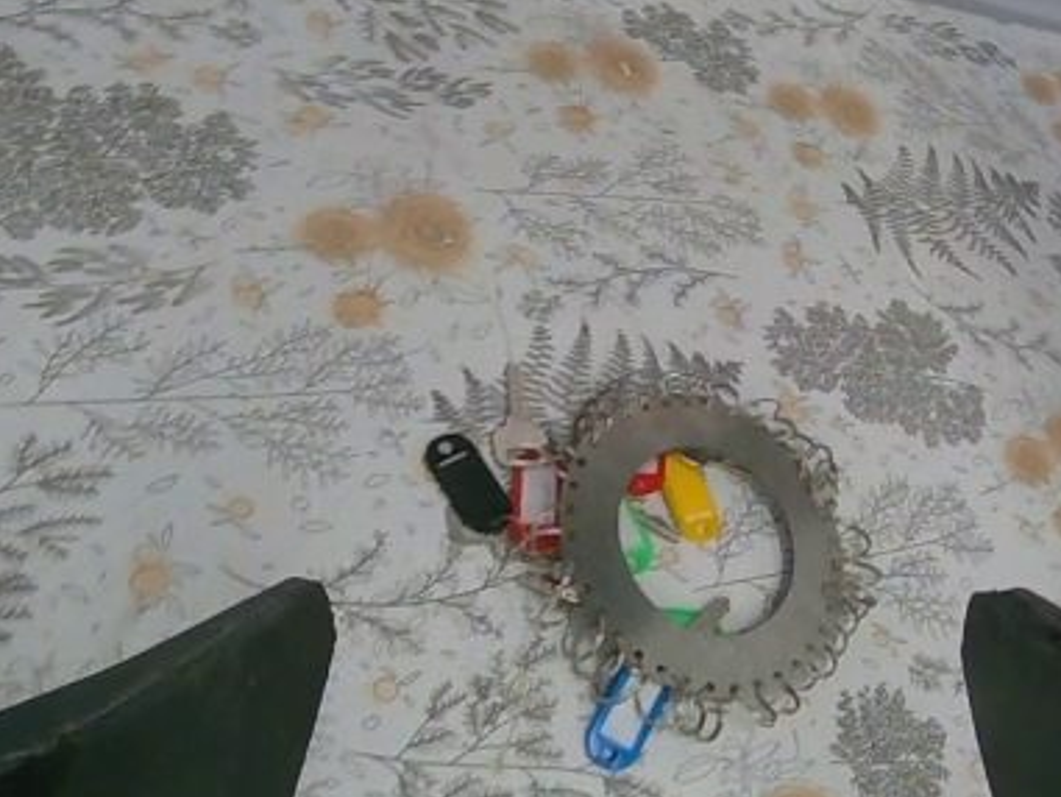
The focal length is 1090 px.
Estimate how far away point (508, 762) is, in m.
0.410
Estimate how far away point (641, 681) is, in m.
0.440
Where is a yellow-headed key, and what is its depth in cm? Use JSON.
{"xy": [692, 503], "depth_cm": 48.6}
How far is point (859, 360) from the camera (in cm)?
56.6
